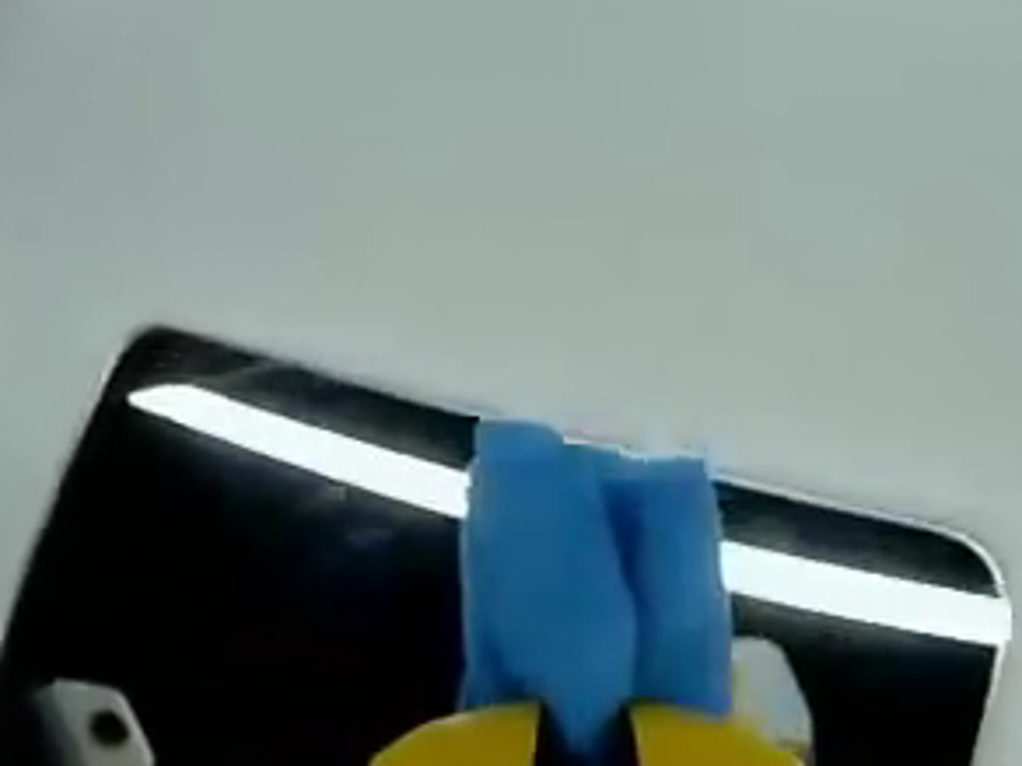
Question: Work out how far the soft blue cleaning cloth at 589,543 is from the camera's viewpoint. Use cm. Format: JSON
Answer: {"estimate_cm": 11.0}

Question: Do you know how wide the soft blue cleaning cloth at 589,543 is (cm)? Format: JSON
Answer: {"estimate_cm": 4.0}

